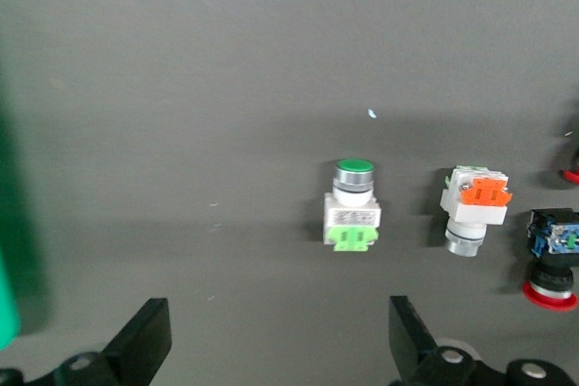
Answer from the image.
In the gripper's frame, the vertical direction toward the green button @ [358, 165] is up.
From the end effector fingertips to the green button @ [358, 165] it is 13.3 centimetres.
